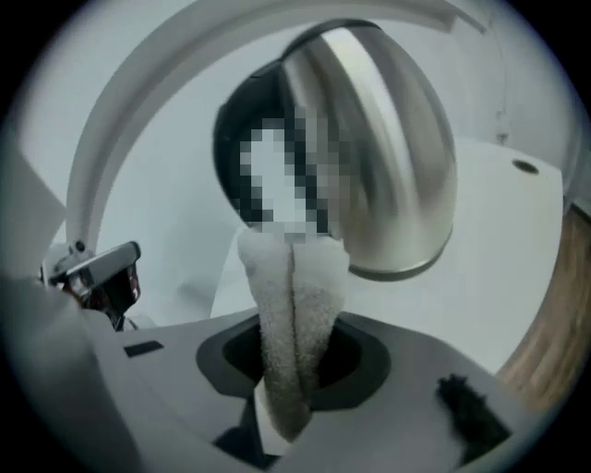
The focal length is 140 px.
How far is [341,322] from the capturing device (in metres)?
0.073

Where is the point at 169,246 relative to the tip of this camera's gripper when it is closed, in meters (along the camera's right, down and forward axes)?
(-0.604, 0.003, 0.429)

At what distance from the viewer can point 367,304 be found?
13.4 centimetres

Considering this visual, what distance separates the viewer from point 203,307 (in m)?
0.809

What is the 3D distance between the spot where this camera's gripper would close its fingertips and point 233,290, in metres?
0.217

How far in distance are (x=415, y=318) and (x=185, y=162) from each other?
67.6 cm

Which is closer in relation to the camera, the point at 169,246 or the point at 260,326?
the point at 260,326

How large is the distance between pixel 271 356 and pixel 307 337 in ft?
0.087

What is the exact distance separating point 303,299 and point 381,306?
10.9cm

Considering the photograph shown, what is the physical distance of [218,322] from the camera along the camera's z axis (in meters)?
0.068

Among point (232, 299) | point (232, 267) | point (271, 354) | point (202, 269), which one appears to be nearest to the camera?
point (271, 354)

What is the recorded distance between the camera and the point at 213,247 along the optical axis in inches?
23.23

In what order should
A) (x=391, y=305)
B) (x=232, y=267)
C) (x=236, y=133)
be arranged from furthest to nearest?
1. (x=232, y=267)
2. (x=391, y=305)
3. (x=236, y=133)

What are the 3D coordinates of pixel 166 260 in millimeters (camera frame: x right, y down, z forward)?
(-681, 139, 571)

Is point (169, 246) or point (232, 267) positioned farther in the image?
point (169, 246)

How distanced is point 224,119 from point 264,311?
0.141 m

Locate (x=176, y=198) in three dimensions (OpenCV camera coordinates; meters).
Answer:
(-0.471, -0.144, 0.443)

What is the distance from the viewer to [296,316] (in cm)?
7.0

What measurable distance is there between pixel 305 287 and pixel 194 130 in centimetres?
57.8

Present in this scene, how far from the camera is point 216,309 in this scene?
25.6 centimetres

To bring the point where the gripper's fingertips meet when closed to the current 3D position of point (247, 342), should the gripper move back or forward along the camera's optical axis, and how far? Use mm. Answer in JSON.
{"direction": "back", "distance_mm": 42}

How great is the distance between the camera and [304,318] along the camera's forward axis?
0.227ft

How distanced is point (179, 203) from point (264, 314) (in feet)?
2.015

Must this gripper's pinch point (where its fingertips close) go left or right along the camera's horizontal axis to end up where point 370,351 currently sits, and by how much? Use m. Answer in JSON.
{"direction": "right", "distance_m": 0.040}

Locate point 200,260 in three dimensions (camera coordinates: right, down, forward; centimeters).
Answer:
(-47.7, 13.2, 61.3)

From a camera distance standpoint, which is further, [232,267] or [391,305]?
[232,267]

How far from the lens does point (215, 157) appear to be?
0.088 metres
